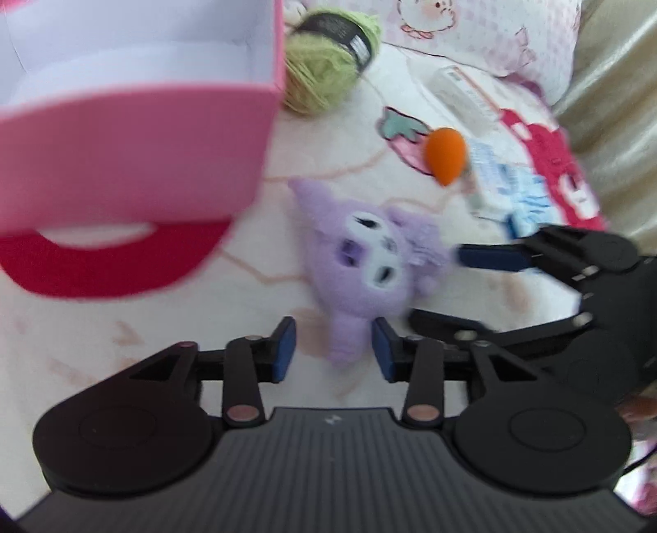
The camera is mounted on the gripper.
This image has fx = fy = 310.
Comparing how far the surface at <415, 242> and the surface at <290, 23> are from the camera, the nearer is the surface at <415, 242>.
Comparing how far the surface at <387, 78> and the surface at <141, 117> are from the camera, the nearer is the surface at <141, 117>.
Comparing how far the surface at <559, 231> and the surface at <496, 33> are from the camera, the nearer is the surface at <559, 231>.
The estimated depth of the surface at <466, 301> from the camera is 0.21 metres.
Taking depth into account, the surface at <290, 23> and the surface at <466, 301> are 0.33 metres apart.
